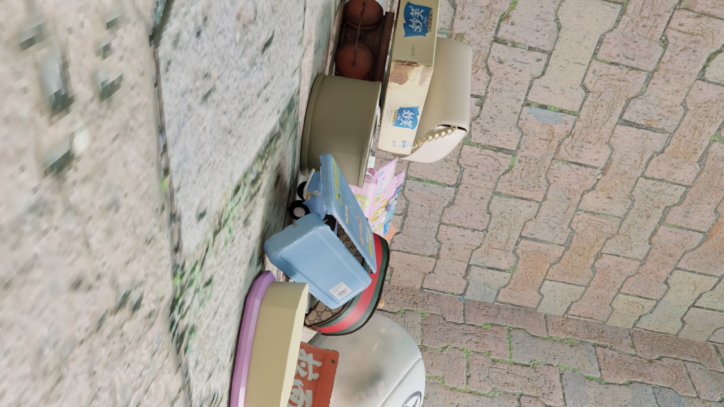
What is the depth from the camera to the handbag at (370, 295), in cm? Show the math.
Edge pixels: (374, 233), (336, 335)
True size across the view ≈ 14.7 cm
Size in pixels = √((374 - 336)² + (335 - 233)²) = 109 px
Focal length ≈ 520 px
Depth = focal length · true size / size in pixels = 520 · 14.7 / 109 = 70.1 cm
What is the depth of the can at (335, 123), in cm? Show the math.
Edge pixels: (366, 80), (350, 184)
True size across the view ≈ 12.6 cm
Size in pixels = √((366 - 350)² + (184 - 80)²) = 105 px
Depth = focal length · true size / size in pixels = 520 · 12.6 / 105 = 62.4 cm
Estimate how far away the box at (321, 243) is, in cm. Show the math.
Edge pixels: (338, 165), (273, 264)
True size across the view ≈ 12.3 cm
Size in pixels = √((338 - 273)² + (264 - 165)²) = 118 px
Depth = focal length · true size / size in pixels = 520 · 12.3 / 118 = 54.2 cm
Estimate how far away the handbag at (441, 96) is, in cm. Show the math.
Edge pixels: (468, 44), (421, 162)
True size across the view ≈ 22.4 cm
Size in pixels = √((468 - 421)² + (162 - 44)²) = 127 px
Depth = focal length · true size / size in pixels = 520 · 22.4 / 127 = 91.7 cm
